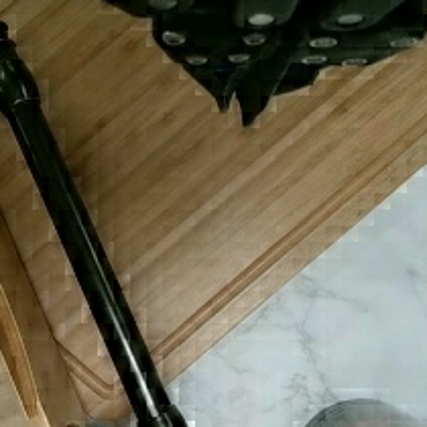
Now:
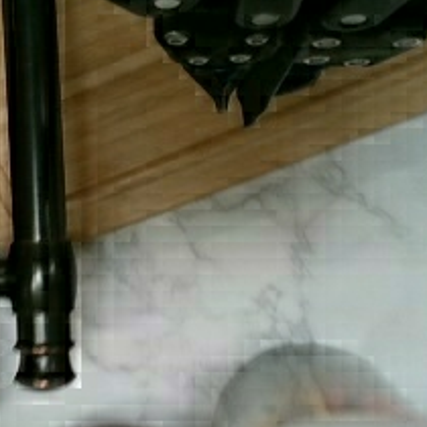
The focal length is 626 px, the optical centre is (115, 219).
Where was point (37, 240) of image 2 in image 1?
[154, 410]
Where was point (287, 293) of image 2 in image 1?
[309, 375]
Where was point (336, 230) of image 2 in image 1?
[323, 320]
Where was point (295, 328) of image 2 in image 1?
[324, 396]
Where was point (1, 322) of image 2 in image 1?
out of view
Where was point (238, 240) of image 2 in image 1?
[262, 350]
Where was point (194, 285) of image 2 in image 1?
[245, 393]
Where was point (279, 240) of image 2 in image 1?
[289, 340]
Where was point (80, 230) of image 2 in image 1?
hidden
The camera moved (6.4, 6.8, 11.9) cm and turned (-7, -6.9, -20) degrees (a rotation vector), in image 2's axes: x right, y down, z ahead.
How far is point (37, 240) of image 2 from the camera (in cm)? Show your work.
Match in image 1: (154, 410)
Lens distortion: small
Without the rotation = (154, 410) rotated by (7, 6.9, 20) degrees = (173, 346)
Disparity in x = 173 − 37 = 136 px
Pixels from centre = 173 − 115 = 58 px
Depth = (focal length × move right − pixels from centre × move ahead) ÷ disparity = (626 × 6.4 − 58 × 11.9) ÷ 136 = (4006.4 − 690.2) ÷ 136 = 3316.2 ÷ 136 = 24.4 cm
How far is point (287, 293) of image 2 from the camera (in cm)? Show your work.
Match in image 1: (309, 375)
Lens distortion: small
Without the rotation = (309, 375) rotated by (7, 6.9, 20) degrees = (333, 372)
Disparity in y = 372 − 293 = 79 px
Pixels from centre = 372 − 219 = 153 px
Depth = (focal length × move down − pixels from centre × move ahead) ÷ disparity = (626 × 6.8 − 153 × 11.9) ÷ 79 = (4256.8 − 1820.7) ÷ 79 = 2436.1 ÷ 79 = 30.8 cm
